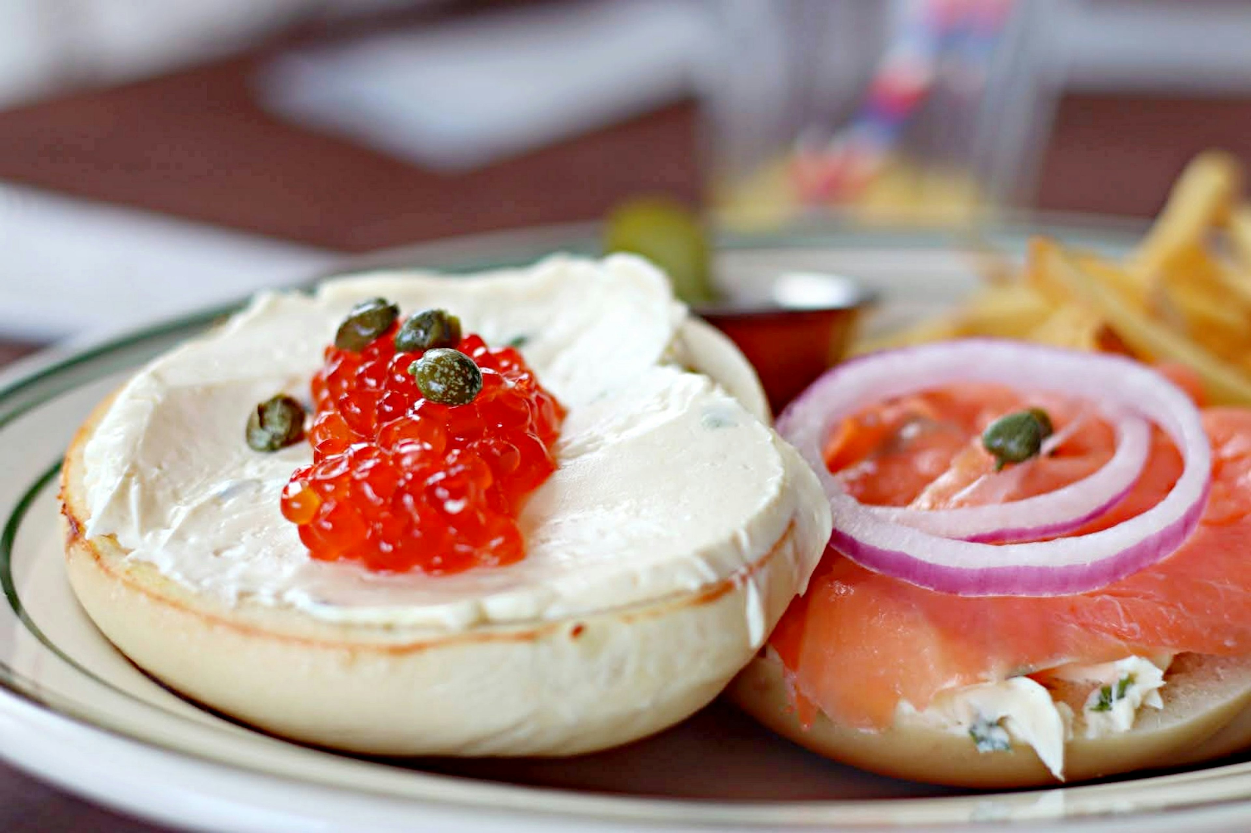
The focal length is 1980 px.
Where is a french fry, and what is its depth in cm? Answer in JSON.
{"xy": [1190, 210], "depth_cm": 40.4}
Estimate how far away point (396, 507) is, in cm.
24.8
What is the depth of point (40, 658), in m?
0.254
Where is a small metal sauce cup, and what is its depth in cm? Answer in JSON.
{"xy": [792, 328], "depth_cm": 36.5}
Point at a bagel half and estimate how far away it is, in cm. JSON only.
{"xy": [455, 664], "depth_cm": 23.9}
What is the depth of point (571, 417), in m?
0.285
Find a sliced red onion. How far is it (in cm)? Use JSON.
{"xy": [1022, 557], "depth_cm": 27.0}
